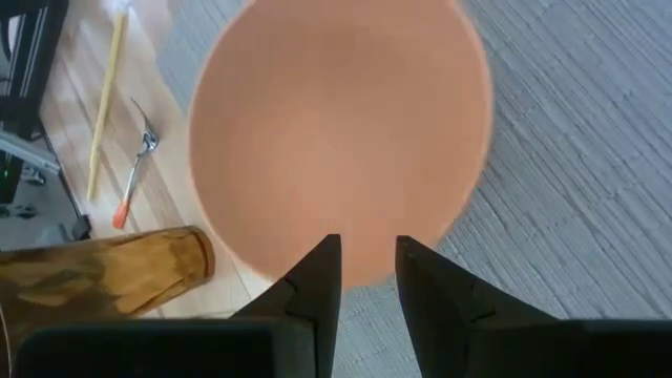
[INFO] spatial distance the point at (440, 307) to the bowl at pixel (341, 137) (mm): 164
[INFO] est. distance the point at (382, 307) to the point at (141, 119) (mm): 358
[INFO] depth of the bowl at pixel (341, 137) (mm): 223
